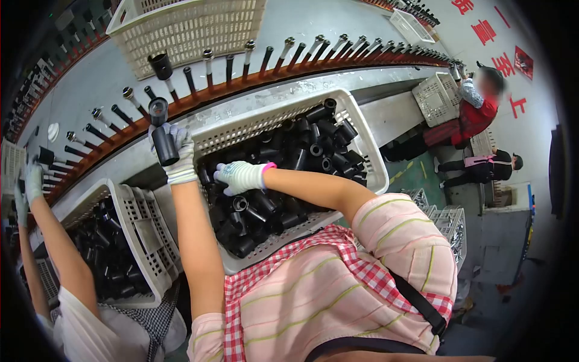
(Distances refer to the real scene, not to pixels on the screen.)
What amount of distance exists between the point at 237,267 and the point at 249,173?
8.85 inches

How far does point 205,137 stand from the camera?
0.426 m

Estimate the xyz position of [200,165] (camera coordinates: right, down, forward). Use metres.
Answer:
(-0.262, -0.022, 0.563)

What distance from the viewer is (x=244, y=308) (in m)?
0.210

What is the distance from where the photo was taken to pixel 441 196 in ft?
6.561

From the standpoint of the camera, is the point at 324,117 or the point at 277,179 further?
the point at 324,117

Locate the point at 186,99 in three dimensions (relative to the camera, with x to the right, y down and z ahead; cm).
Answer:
(-27.5, -20.9, 45.3)

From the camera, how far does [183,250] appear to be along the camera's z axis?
299mm

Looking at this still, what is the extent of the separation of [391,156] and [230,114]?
1817 millimetres

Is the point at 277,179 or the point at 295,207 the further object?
the point at 295,207

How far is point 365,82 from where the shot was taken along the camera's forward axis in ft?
2.247

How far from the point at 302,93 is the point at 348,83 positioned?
0.240 metres

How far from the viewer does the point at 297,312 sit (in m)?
0.189

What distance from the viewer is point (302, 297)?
20.8cm

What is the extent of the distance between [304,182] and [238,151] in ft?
0.979

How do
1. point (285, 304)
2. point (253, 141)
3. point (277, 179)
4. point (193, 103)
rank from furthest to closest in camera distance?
point (253, 141), point (193, 103), point (277, 179), point (285, 304)

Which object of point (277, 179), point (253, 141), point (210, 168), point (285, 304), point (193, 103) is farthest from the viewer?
point (253, 141)

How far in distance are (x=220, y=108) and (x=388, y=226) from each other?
515mm

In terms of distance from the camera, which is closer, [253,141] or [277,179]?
[277,179]

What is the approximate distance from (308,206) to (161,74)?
52.5cm

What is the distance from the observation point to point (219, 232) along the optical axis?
436 millimetres

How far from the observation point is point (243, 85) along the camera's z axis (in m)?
0.511

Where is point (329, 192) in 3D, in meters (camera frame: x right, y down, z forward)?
(0.100, 0.042, 0.375)
